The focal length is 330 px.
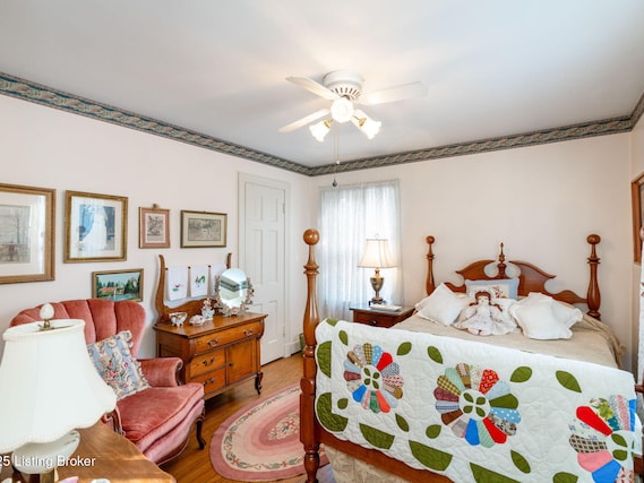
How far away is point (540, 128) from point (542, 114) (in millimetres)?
377

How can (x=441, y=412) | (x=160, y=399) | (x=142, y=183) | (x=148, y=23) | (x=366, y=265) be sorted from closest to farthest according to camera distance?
1. (x=441, y=412)
2. (x=148, y=23)
3. (x=160, y=399)
4. (x=142, y=183)
5. (x=366, y=265)

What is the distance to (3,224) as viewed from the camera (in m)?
2.16

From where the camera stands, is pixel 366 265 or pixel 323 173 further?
pixel 323 173

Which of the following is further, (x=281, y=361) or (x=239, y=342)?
(x=281, y=361)

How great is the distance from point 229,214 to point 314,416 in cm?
240

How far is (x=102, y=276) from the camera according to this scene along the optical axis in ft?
8.60

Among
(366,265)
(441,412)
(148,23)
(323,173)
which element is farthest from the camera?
(323,173)

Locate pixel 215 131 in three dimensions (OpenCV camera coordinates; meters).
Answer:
(-1.03, -1.06, 3.22)

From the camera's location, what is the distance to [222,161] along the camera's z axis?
3544 millimetres

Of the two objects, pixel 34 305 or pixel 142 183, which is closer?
pixel 34 305

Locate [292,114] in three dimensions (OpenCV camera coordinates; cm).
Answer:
(-24, -105, 275)

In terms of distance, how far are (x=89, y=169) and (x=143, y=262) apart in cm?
84

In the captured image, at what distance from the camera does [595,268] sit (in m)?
2.86

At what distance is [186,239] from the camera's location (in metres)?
3.19

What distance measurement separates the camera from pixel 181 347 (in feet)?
8.70

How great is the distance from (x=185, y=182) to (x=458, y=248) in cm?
290

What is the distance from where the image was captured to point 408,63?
1.94 m

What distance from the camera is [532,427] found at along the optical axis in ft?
3.90

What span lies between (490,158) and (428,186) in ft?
2.26

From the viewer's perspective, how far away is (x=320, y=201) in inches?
179

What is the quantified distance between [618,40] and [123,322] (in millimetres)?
3473

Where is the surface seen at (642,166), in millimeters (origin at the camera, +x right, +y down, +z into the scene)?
(2410, -562, 2412)
